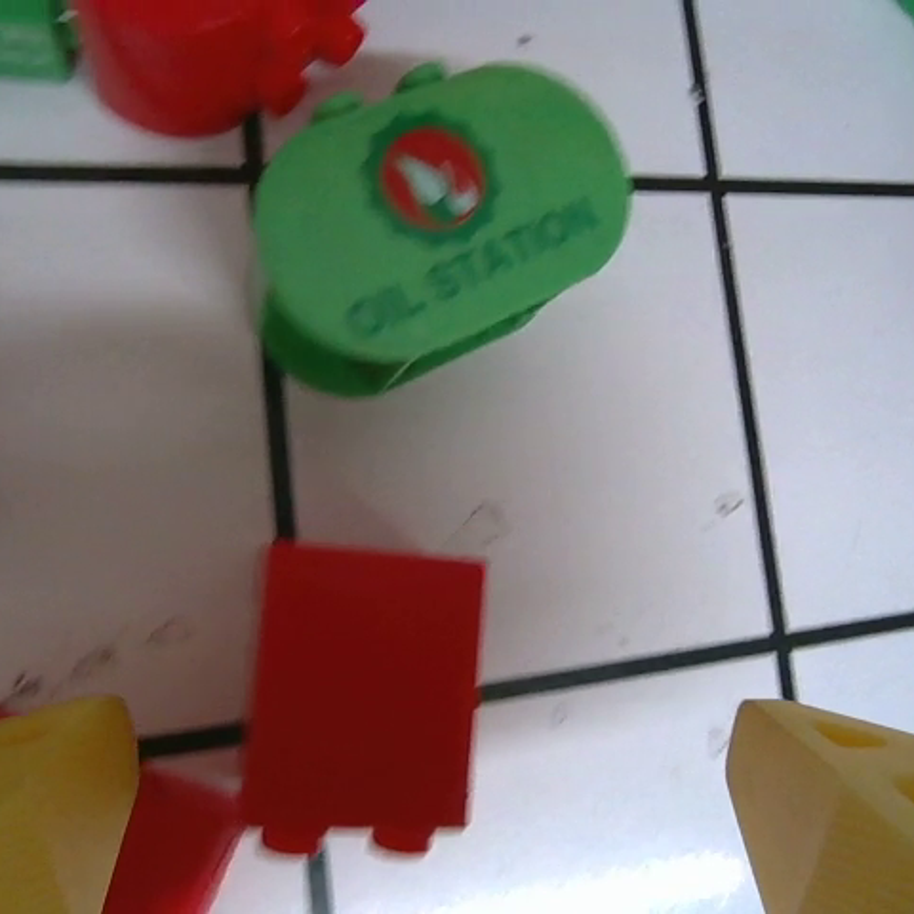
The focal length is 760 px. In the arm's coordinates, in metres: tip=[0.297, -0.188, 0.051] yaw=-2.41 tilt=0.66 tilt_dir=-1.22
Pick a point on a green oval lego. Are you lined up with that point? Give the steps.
Green oval lego: pixel (444, 219)
Where the gripper would land, going straight down: (409, 718)
Error right in the picture: about 0.004 m
Error up in the picture: about 0.073 m
Picture right, in the arm's axes = (cos(yaw), sin(yaw)) = (cos(-2.41), sin(-2.41)) = (-0.744, -0.668)
Picture up, in the arm's axes = (-sin(yaw), cos(yaw)) = (0.668, -0.744)
Move = error right * picture right + error up * picture up = 0.004 * (-0.744, -0.668) + 0.073 * (0.668, -0.744) = (0.046, -0.057) m
New position = tip + move = (0.297, -0.188) + (0.046, -0.057) = (0.343, -0.245) m
Length of the move = sqrt(0.046^2 + (-0.057)^2) = 0.073 m
Lined up (within 0.02 m)? 0.073 >= 0.02, so no
